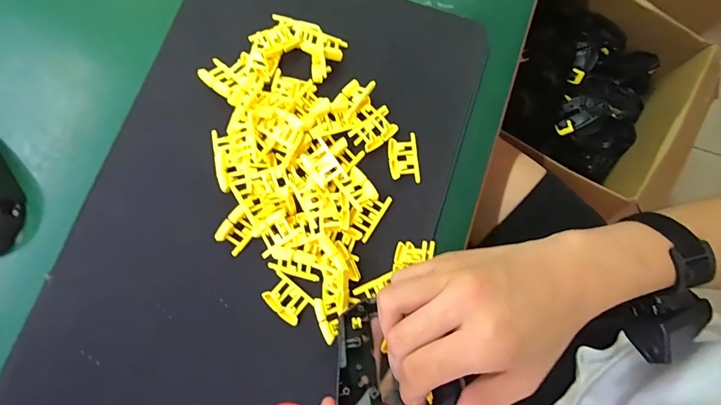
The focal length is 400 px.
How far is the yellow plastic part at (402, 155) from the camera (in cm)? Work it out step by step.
Edges: (410, 133), (416, 183)
Real size ≈ 4.6 cm
Size in pixels = √((416 − 410)² + (183 − 133)²) = 50 px
Depth = focal length × real size ÷ size in pixels = 400 × 4.6 ÷ 50 = 36.8 cm
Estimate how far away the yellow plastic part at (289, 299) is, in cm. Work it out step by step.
Edges: (261, 294), (298, 321)
Real size ≈ 3.8 cm
Size in pixels = √((298 − 261)² + (321 − 294)²) = 46 px
Depth = focal length × real size ÷ size in pixels = 400 × 3.8 ÷ 46 = 33.0 cm
